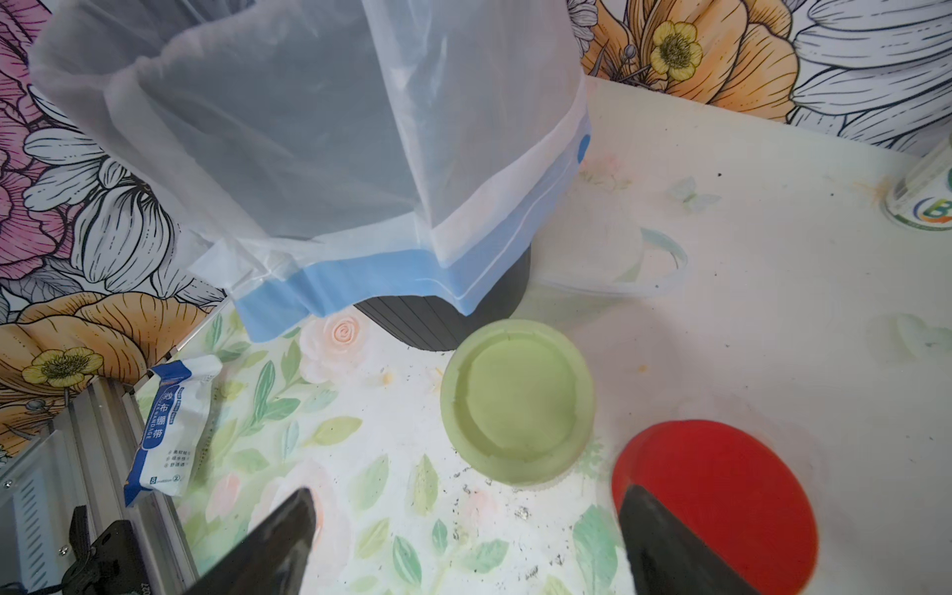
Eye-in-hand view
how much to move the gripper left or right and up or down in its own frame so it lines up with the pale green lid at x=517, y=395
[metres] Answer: right: 0.024 m, down: 0.024 m
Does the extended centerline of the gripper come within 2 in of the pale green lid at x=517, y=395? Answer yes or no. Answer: yes
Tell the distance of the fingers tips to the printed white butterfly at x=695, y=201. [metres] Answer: 0.371 m
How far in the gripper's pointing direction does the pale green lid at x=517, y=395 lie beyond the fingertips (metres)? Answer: 0.072 m
